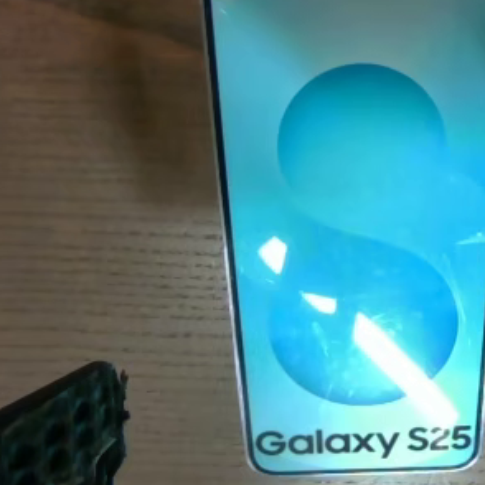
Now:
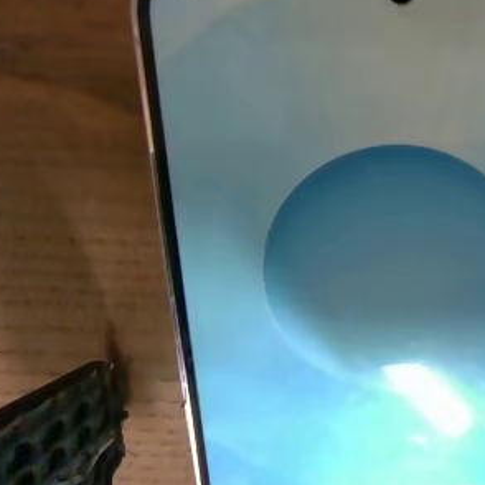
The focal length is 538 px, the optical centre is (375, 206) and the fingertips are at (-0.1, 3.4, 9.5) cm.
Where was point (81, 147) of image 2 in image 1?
[161, 72]
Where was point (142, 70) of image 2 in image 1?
[204, 22]
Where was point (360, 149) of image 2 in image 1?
[339, 66]
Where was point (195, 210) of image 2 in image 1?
[235, 113]
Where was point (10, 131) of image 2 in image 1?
[115, 62]
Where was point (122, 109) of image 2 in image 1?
[187, 46]
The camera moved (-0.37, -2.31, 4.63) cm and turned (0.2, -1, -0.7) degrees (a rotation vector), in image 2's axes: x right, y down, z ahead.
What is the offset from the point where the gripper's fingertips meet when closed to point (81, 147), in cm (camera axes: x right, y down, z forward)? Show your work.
Match in image 1: (161, 72)
Lens distortion: small
Without the rotation = (161, 72) rotated by (-0.2, 1, 0.7) degrees = (174, 72)
Disparity in x = 174 − 81 = 93 px
Pixels from centre = 174 − 375 = -201 px
Depth = (focal length × move right − pixels from centre × move ahead) ÷ disparity = (538 × (-0.37) − (-201) × 4.63) ÷ 93 = (-199.06 − (-930.63)) ÷ 93 = 731.57 ÷ 93 = 7.9 cm
Right of the camera = (x − centre x) × depth ÷ focal length = (81 − 375) × 7.9 ÷ 538 = -4.3 cm
Down from the camera = (y − centre y) × depth ÷ focal length = (147 − 206) × 7.9 ÷ 538 = -0.9 cm
Offset = (right, down, depth) − fingertips = (-4.3, -0.9, 7.9) − (-0.1, 3.4, 9.5) = (-4.2, -4.3, -1.6) cm
Would closing now pinch that exact spot? no
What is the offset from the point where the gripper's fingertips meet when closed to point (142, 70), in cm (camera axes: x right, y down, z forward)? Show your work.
Match in image 1: (204, 22)
Lens distortion: small
Without the rotation = (204, 22) rotated by (-0.2, 1, 0.7) degrees = (217, 23)
Disparity in x = 217 − 142 = 75 px
Pixels from centre = 217 − 375 = -158 px
Depth = (focal length × move right − pixels from centre × move ahead) ÷ disparity = (538 × (-0.37) − (-158) × 4.63) ÷ 75 = (-199.06 − (-731.54)) ÷ 75 = 532.48 ÷ 75 = 7.1 cm
Right of the camera = (x − centre x) × depth ÷ focal length = (142 − 375) × 7.1 ÷ 538 = -3.1 cm
Down from the camera = (y − centre y) × depth ÷ focal length = (70 − 206) × 7.1 ÷ 538 = -1.8 cm
Offset = (right, down, depth) − fingertips = (-3.1, -1.8, 7.1) − (-0.1, 3.4, 9.5) = (-3.0, -5.2, -2.4) cm
Would closing now pinch that exact spot? no
